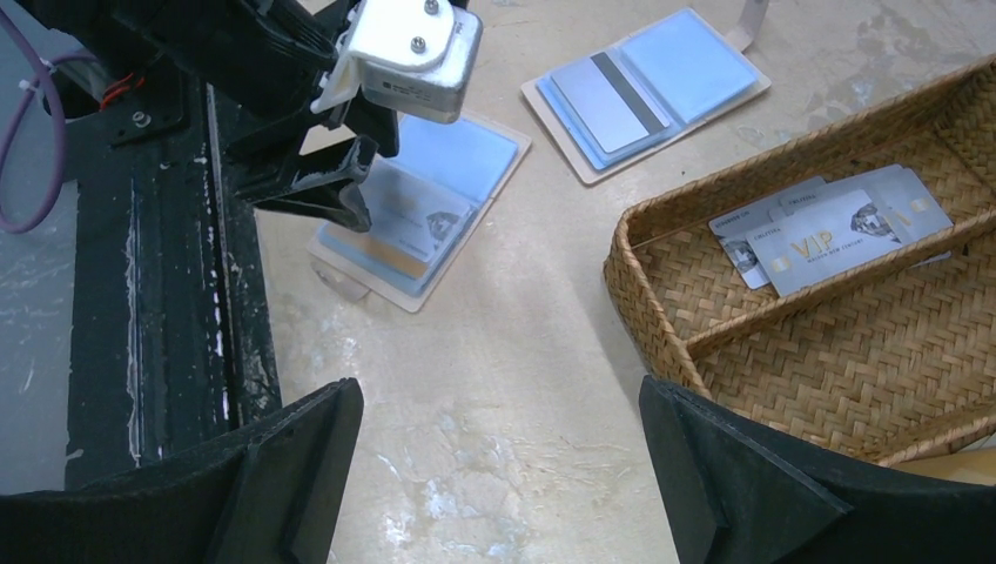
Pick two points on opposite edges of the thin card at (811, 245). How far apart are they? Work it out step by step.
True size ≈ 8.6 cm
Edge pixels: (764, 265), (884, 215)
Apparent size = sqrt((884 - 764)^2 + (265 - 215)^2) = 130 px
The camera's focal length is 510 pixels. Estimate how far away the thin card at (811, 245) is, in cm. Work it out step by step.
Distance from the camera = focal length * true size / apparent size = 510 * 8.6 / 130 = 33.7 cm
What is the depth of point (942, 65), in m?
0.37
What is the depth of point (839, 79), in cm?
37.7
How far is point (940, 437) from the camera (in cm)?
23.1
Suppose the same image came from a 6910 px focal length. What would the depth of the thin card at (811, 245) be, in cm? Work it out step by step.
Distance from the camera = focal length * true size / apparent size = 6910 * 8.6 / 130 = 457.1 cm
